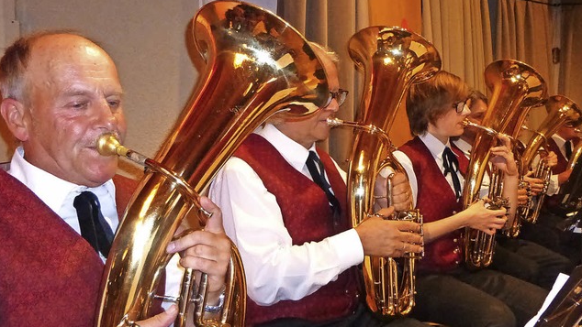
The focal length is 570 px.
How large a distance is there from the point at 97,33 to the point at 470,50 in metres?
3.08

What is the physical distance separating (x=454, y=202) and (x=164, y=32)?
1319mm

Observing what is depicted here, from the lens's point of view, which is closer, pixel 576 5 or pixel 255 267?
pixel 255 267

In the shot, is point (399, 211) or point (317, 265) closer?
point (317, 265)

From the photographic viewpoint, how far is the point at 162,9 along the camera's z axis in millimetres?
2136

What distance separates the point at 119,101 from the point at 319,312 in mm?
797

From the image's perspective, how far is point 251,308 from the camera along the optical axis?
152 centimetres

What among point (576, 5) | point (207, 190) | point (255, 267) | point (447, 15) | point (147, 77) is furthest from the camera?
point (576, 5)

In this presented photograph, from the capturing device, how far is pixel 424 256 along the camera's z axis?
7.04 ft

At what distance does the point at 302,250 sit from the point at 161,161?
0.64 m

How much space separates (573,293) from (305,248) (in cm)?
70

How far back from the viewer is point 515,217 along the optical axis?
278cm

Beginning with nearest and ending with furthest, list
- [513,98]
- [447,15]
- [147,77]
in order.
[147,77], [513,98], [447,15]

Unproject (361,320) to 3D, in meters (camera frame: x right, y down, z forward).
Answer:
(0.21, 0.46, 1.67)

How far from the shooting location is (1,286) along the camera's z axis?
3.21 feet

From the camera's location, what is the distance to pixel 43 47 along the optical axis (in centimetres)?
112

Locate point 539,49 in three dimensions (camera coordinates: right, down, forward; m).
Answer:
(2.33, -1.07, 5.36)

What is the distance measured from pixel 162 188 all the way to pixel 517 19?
4918mm

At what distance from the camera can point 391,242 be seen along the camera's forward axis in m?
1.57

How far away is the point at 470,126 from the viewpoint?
240 cm

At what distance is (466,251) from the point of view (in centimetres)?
225

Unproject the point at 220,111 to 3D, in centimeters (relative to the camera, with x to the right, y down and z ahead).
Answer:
(-13, -9, 103)

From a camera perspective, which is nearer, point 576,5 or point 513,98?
point 513,98
